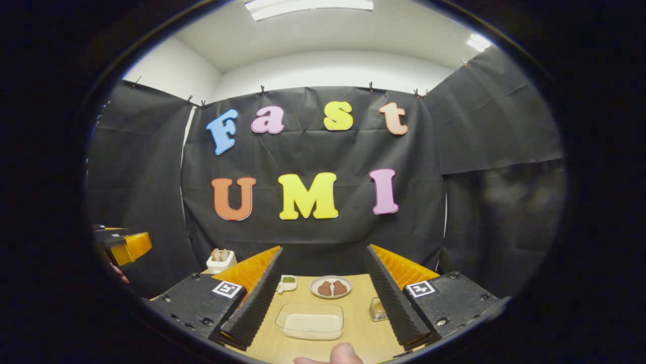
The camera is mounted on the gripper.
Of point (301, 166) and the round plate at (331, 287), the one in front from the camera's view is the round plate at (331, 287).
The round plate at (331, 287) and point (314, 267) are 29 cm apart.
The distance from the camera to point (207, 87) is 112 cm.
